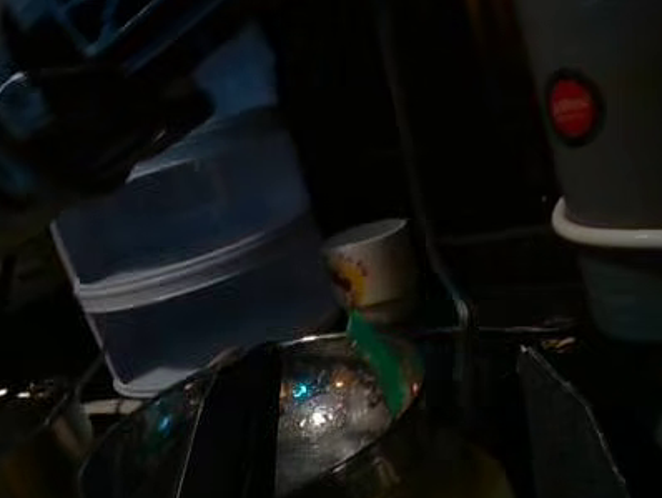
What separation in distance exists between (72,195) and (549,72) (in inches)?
12.04

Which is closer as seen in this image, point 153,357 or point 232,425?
point 232,425

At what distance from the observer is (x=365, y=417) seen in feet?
1.105

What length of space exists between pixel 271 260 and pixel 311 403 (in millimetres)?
226

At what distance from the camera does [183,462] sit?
7.6cm

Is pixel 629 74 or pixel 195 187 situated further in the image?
pixel 195 187

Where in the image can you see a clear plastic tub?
(188, 275)

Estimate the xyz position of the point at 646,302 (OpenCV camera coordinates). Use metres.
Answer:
(0.193, 0.033, 0.406)

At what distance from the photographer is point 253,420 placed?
84 millimetres

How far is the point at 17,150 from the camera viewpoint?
0.181m

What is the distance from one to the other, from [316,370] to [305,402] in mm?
19

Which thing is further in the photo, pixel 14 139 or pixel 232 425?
pixel 14 139

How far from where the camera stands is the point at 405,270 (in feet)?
1.937

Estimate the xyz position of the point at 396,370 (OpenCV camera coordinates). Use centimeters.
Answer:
(3.3, 6.1, 33.9)

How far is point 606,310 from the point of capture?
0.437 metres

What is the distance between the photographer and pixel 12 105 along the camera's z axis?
0.567ft

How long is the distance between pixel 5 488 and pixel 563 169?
15.46 inches

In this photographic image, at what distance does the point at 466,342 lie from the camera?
0.509 metres
